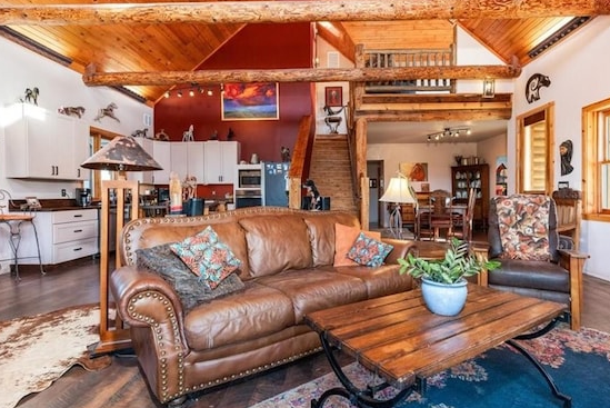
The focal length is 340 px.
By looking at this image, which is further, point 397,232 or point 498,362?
point 397,232

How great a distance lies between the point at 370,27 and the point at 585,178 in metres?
5.97

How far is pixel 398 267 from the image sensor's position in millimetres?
2684

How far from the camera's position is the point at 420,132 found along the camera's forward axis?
7512mm

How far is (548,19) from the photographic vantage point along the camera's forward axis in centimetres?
439

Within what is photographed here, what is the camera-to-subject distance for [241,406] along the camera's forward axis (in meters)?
1.77

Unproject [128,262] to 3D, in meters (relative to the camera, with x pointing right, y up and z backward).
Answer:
(-1.13, -0.37, -2.25)

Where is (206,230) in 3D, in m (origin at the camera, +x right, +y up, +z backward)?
(-0.66, -0.18, -2.33)

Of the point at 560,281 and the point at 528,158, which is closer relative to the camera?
the point at 560,281

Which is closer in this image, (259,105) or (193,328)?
(193,328)

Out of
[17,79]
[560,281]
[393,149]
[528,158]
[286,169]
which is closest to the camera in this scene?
[560,281]

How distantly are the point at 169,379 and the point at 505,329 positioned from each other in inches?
62.8

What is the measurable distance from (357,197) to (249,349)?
13.9ft

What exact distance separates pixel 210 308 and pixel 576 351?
233cm

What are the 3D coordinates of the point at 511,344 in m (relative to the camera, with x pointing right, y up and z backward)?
(1.07, -0.72, -1.71)

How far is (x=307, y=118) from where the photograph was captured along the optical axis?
22.5 feet

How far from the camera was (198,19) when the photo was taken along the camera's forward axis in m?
3.67

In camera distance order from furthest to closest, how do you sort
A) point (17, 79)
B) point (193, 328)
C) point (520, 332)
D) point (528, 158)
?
point (528, 158), point (17, 79), point (193, 328), point (520, 332)

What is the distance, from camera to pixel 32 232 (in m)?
4.67

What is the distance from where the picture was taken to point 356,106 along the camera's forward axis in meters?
5.89

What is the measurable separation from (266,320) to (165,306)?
1.74ft

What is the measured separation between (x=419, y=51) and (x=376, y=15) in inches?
104

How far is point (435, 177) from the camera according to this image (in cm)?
927
